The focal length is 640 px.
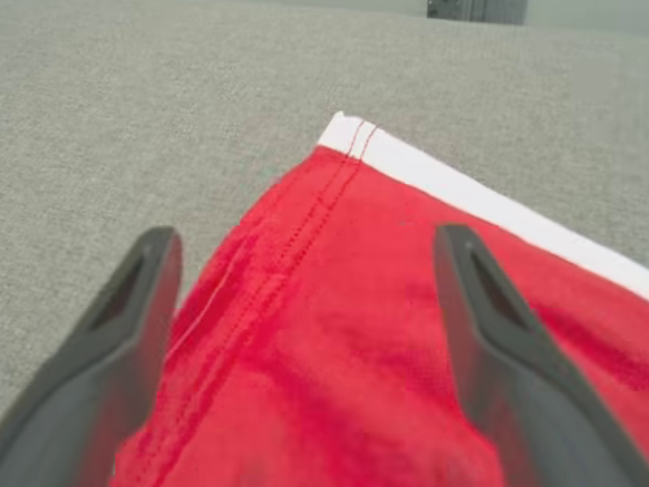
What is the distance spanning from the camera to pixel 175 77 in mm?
351

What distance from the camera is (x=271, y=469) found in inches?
6.35

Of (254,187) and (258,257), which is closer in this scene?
(258,257)

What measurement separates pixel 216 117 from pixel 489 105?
137 millimetres

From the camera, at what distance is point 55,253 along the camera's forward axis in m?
0.27

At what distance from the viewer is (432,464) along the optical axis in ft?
0.52

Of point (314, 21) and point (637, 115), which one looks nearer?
point (637, 115)

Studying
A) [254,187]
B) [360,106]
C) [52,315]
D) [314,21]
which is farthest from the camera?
[314,21]

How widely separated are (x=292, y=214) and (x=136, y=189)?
4.53 inches

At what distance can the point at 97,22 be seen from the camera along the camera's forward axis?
15.97 inches

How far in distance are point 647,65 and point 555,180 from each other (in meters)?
0.12

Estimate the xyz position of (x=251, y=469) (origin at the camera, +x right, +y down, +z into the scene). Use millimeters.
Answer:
(-18, 55, 162)

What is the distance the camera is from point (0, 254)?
0.27 meters

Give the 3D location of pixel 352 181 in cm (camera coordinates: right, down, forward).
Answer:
(0.9, -2.1, 21.2)

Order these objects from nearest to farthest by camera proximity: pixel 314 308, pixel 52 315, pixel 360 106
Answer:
pixel 314 308 < pixel 52 315 < pixel 360 106

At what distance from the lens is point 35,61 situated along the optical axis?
1.223ft

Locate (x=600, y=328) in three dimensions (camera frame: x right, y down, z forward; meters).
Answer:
(0.074, 0.023, 0.181)

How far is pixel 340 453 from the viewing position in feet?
0.53

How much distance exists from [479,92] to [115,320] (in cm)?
27.9

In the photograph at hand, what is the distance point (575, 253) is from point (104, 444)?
161mm

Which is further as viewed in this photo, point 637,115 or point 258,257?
point 637,115

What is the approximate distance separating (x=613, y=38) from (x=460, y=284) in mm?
330

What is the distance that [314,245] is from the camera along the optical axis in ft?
0.65
